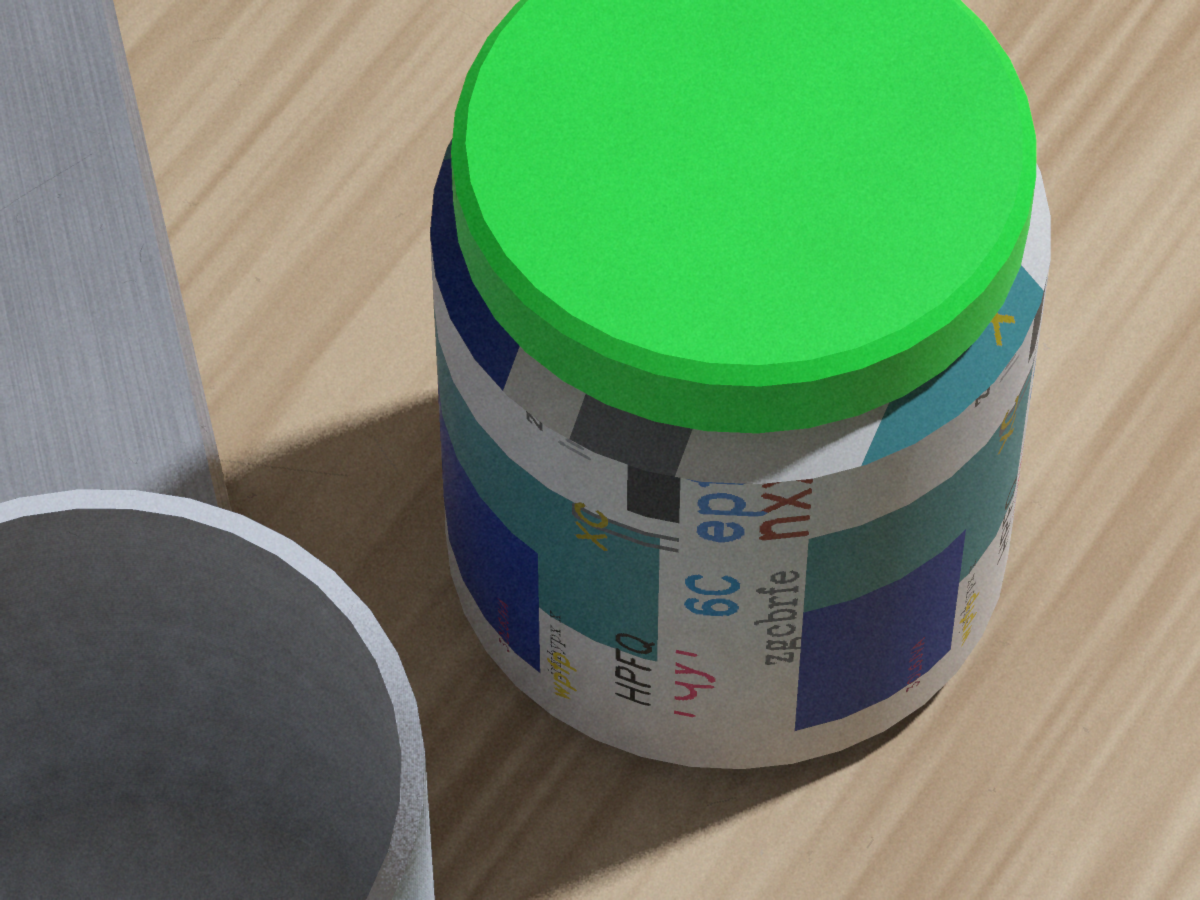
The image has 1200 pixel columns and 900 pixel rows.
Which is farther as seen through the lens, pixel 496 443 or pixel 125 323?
pixel 125 323

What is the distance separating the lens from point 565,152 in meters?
0.600

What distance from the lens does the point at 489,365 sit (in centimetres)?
60.5

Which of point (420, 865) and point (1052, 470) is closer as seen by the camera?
point (420, 865)

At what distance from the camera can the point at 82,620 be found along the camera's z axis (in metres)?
0.615

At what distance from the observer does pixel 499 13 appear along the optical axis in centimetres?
74.6

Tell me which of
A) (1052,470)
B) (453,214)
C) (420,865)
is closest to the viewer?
(420,865)

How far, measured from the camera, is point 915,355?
0.588m

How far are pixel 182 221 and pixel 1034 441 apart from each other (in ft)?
0.465

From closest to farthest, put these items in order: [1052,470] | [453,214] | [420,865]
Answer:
[420,865] < [453,214] < [1052,470]

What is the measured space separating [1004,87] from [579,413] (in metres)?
0.073

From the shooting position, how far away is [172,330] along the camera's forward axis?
69.5 cm

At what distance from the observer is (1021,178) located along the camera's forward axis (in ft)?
1.963

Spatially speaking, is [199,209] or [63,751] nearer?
[63,751]

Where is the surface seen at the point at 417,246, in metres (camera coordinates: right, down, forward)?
(-0.029, -0.033, 0.719)

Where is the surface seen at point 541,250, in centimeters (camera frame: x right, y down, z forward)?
(-0.8, -2.6, 59.1)

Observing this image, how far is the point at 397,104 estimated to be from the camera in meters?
0.735

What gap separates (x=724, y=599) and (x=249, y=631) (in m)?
0.066

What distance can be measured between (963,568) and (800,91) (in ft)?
0.257

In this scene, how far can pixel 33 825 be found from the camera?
2.152 ft

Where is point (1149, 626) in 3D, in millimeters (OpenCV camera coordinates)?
(83, 27, 680)

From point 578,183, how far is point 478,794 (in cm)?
11.0
